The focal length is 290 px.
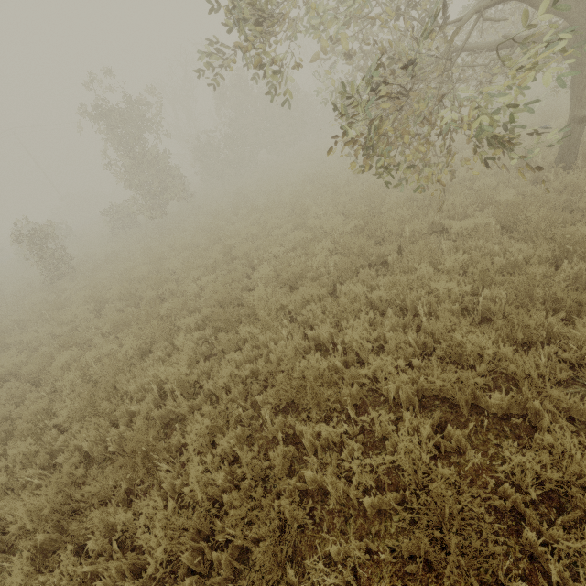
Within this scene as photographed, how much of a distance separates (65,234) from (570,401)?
2945 cm

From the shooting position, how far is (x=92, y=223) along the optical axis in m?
30.6

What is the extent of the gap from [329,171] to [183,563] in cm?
1410

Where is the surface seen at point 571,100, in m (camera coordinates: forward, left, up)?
(6.33, -6.03, 4.17)

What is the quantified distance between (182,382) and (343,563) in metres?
3.54

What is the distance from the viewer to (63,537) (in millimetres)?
3771

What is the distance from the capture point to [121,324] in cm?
852

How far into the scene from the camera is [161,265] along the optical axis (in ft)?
37.1

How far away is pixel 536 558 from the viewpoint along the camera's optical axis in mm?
2420

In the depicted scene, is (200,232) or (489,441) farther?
(200,232)

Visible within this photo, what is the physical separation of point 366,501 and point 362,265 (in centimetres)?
492

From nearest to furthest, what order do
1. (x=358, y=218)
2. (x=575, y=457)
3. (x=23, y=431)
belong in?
(x=575, y=457) → (x=23, y=431) → (x=358, y=218)

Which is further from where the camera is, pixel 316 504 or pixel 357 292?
pixel 357 292

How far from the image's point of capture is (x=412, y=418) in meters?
3.46

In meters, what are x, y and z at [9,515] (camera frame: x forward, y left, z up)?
(4.17, 4.03, -3.16)

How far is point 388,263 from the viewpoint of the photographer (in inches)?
268

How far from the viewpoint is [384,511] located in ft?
9.85

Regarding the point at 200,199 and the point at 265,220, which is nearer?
the point at 265,220

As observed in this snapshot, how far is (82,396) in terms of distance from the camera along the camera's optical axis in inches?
209

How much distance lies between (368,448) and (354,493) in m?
0.58

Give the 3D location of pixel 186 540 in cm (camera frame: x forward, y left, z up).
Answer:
(305, 111, -258)

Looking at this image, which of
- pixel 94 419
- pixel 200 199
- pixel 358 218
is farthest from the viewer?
pixel 200 199

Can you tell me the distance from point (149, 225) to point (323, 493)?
18680 millimetres
